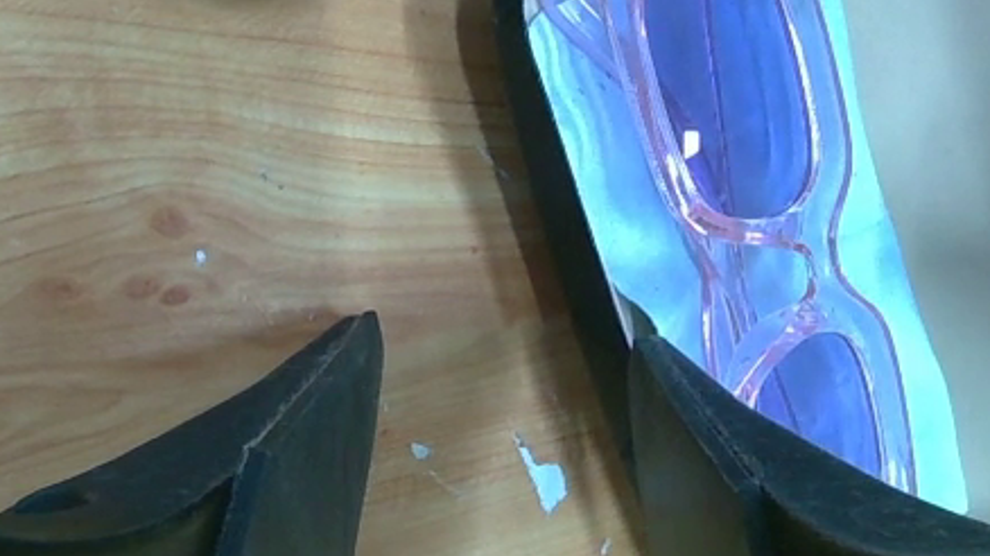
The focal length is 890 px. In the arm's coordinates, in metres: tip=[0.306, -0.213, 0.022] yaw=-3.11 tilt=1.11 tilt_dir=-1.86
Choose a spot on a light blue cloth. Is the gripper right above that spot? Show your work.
Light blue cloth: at (645, 254)
Going straight down, the gripper lands at: (450, 348)
Error right in the picture ≈ 0.024 m
Error up in the picture ≈ 0.017 m
Picture right, in the arm's axes = (cos(yaw), sin(yaw)) = (cos(-3.11), sin(-3.11)) = (-1.000, -0.032)
Picture up, in the arm's axes = (-sin(yaw), cos(yaw)) = (0.032, -1.000)
Move = error right × picture right + error up × picture up = 0.024 × (-1.000, -0.032) + 0.017 × (0.032, -1.000) = (-0.023, -0.018) m
New position = tip + move = (0.306, -0.213) + (-0.023, -0.018) = (0.283, -0.231) m
Distance to move = √((-0.023)² + (-0.018)²) = 0.029 m
Lined up (within 0.02 m)? 0.029 ≥ 0.02, so no
